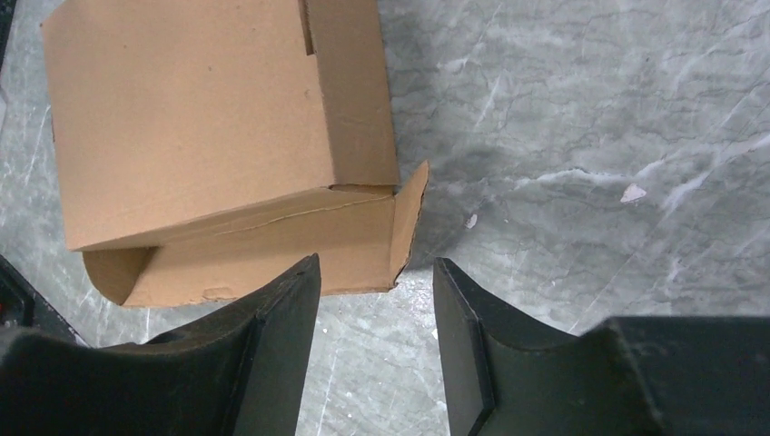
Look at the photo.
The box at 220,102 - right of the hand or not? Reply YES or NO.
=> NO.
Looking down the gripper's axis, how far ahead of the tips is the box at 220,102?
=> About 0.098 metres.
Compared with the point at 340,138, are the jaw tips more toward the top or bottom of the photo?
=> Bottom.
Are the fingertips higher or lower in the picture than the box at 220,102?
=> Lower.
